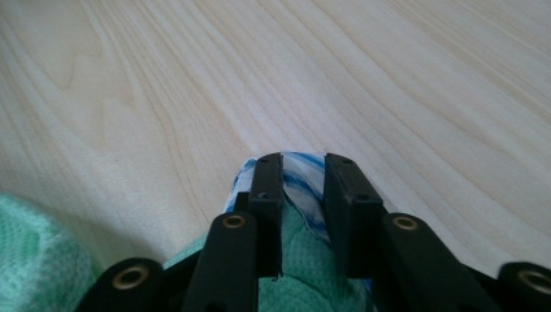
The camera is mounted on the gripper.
**Question:** What is the distance between the camera and the surface at (x=415, y=157) (inches)? Round it.
**Answer:** 5

**Question:** Would the surface at (x=225, y=157) be more than 2 in from the camera in this shot? (yes/no)
**Answer:** yes

**Question:** Nearer to camera: the surface at (x=133, y=20), or the surface at (x=148, y=111)?
**Answer:** surface at (x=148, y=111)

**Question:** Depth comparison between the surface at (x=352, y=81) and the surface at (x=402, y=261): which is farther?
**Answer:** surface at (x=352, y=81)

**Question:** How far apart, point to point, are the surface at (x=402, y=261) and the surface at (x=148, y=111) (inches)? Round it.
**Answer:** 5

